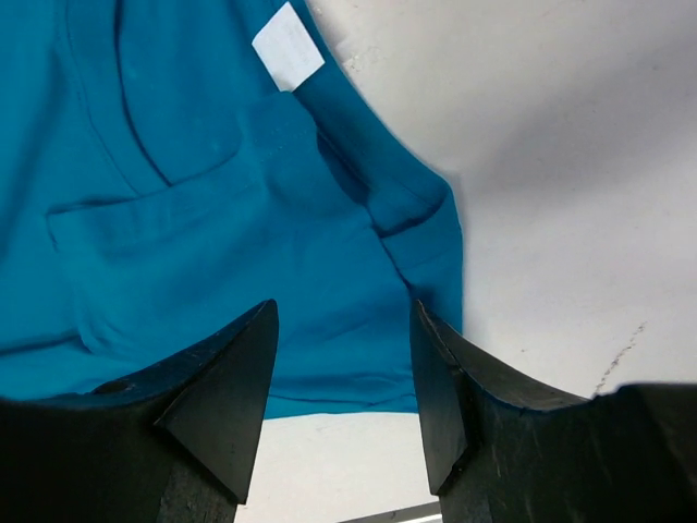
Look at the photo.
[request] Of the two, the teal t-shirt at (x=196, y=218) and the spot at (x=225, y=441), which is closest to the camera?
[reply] spot at (x=225, y=441)
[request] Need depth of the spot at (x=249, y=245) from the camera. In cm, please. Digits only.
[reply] 20.6
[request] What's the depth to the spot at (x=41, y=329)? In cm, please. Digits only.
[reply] 25.5
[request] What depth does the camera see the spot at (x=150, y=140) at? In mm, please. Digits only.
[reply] 192
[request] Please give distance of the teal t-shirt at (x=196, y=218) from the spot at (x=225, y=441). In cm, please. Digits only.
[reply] 13.4
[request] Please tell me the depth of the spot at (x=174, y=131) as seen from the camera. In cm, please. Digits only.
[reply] 18.9
